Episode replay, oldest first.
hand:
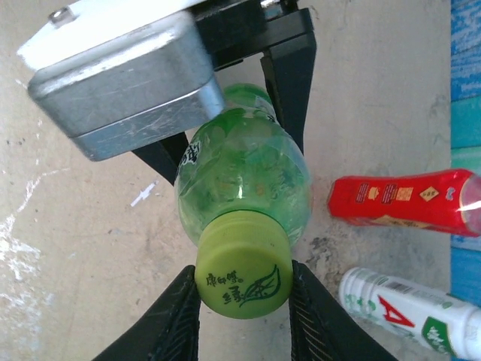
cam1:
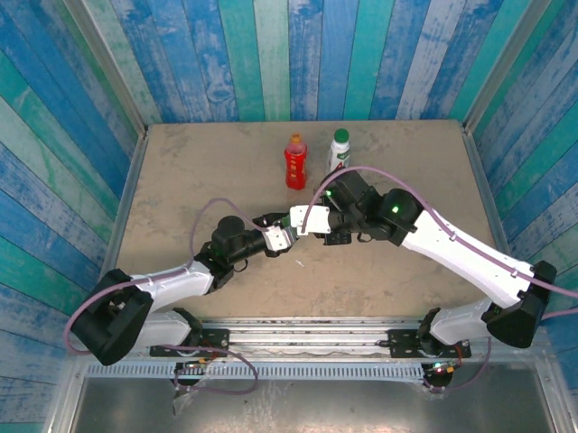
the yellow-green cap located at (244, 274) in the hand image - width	2.9cm
